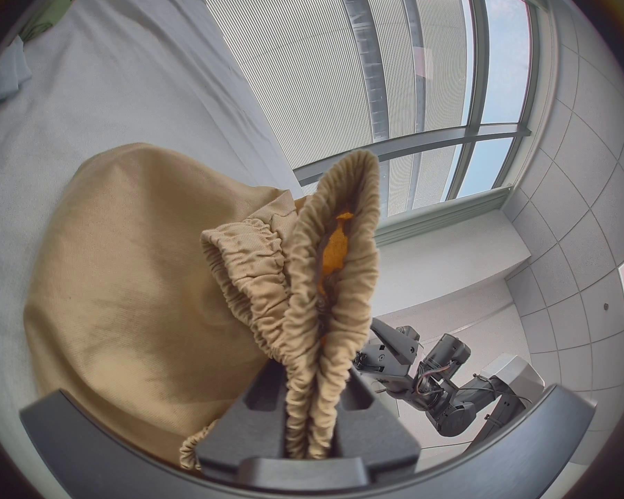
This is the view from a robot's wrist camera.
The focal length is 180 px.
Roughly how far is pixel column 237, row 121 from pixel column 427, row 117 in the actual scene?
=> 1.444 m
Roughly how far is pixel column 235, row 95 from pixel column 401, row 221 in the actual scene?
=> 1.710 m
Roughly how far is pixel column 231, row 171 from pixel column 403, row 191 in the actual scene?
=> 1.671 m
